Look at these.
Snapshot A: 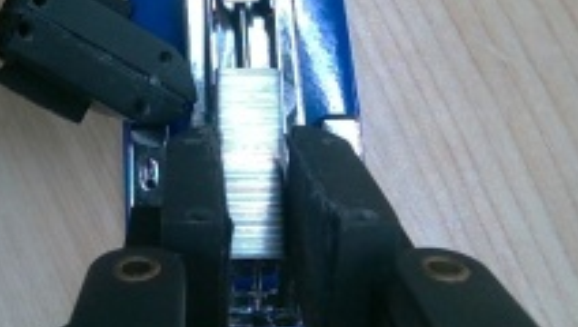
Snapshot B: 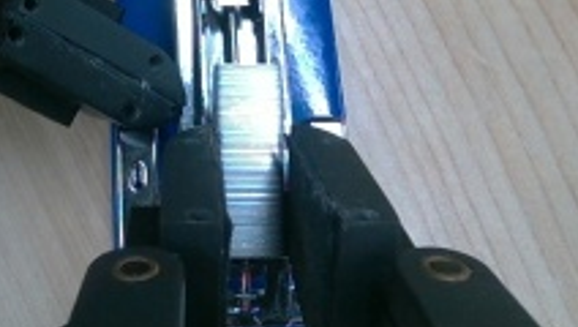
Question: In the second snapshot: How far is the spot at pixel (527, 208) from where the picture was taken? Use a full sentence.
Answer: The estimated depth of the spot at pixel (527, 208) from the camera is 16.3 centimetres.

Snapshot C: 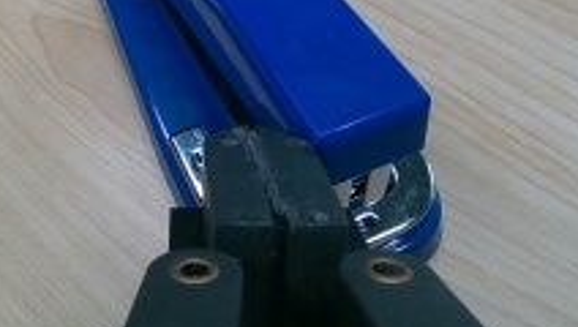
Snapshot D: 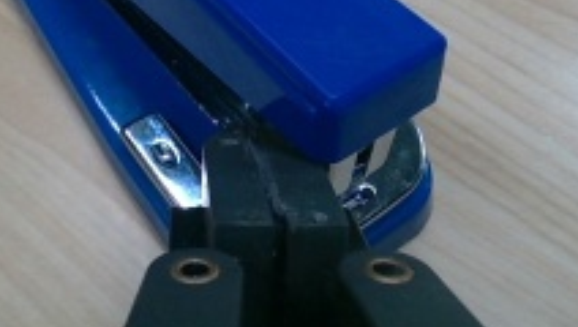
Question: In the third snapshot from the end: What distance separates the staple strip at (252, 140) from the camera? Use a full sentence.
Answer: The z-distance from the camera to the staple strip at (252, 140) is 9.9 centimetres.

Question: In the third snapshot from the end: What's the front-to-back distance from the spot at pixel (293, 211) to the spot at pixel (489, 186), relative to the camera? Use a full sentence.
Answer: Relative to the spot at pixel (293, 211), the spot at pixel (489, 186) is further back by 6.8 centimetres.

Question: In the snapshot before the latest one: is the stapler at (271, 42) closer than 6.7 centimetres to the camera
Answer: No.

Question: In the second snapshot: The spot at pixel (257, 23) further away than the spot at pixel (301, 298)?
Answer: Yes.

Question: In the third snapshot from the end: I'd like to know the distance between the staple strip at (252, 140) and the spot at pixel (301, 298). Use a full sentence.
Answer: Measured point to point, the staple strip at (252, 140) and the spot at pixel (301, 298) are 2.7 centimetres apart.

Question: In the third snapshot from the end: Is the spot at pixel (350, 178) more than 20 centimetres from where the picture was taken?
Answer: No.

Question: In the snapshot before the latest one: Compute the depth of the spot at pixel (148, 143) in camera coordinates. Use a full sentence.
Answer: From the lens, the spot at pixel (148, 143) is about 16.3 centimetres away.

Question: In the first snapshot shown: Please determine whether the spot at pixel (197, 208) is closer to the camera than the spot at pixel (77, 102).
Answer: Yes.

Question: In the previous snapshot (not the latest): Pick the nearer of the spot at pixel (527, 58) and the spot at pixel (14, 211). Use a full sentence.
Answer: Of the spot at pixel (527, 58) and the spot at pixel (14, 211), the shallower in depth is the spot at pixel (14, 211).

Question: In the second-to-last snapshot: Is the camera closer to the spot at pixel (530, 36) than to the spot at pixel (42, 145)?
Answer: No.

